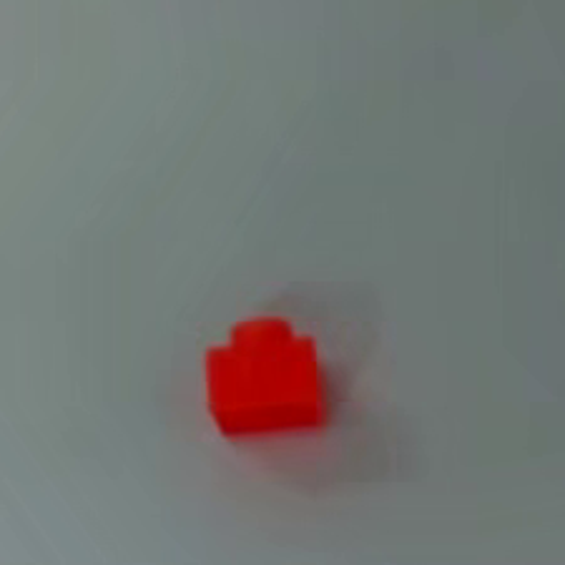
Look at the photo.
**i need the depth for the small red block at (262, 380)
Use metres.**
~0.215 m

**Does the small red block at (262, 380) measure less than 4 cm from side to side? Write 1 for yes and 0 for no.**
1

